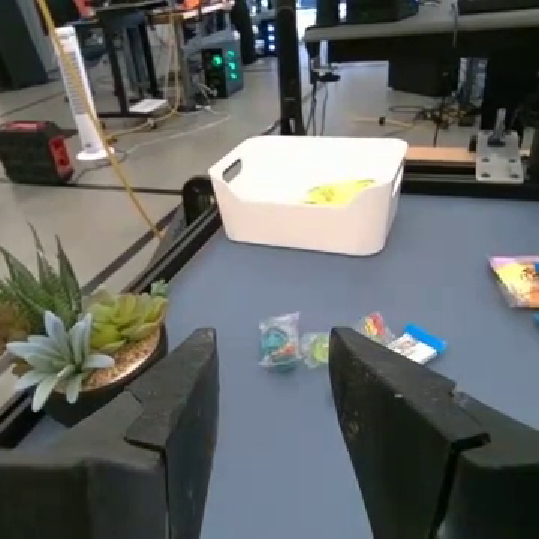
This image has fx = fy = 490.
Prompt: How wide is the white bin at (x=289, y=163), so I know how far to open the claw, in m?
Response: About 0.187 meters across.

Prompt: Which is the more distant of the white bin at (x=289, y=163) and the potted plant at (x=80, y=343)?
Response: The white bin.

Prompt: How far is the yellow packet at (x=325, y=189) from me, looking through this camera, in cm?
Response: 55.5 centimeters or so.

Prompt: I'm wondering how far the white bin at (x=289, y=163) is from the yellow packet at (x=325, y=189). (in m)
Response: My estimate is 0.064 meters.

